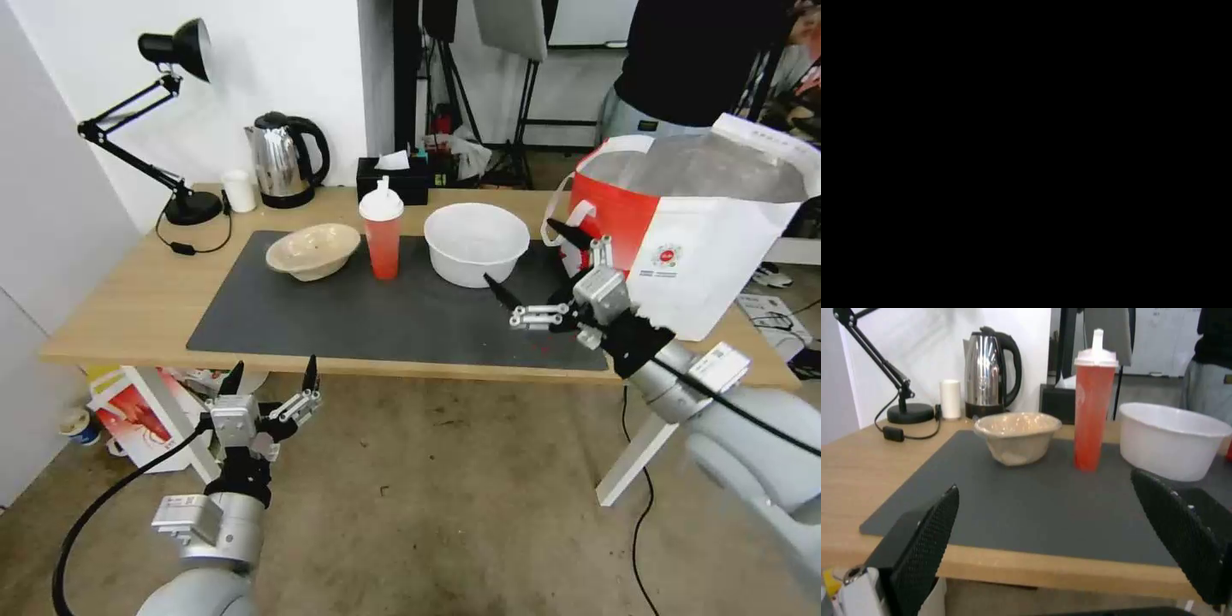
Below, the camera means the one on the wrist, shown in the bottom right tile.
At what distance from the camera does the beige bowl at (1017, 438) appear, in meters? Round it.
0.41 m
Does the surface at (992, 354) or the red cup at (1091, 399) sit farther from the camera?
The surface at (992, 354)
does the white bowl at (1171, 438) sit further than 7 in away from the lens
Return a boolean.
True
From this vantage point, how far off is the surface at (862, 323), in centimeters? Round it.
82 cm
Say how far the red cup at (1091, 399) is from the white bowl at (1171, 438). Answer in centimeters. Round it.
17 cm
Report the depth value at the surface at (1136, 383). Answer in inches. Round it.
116 in
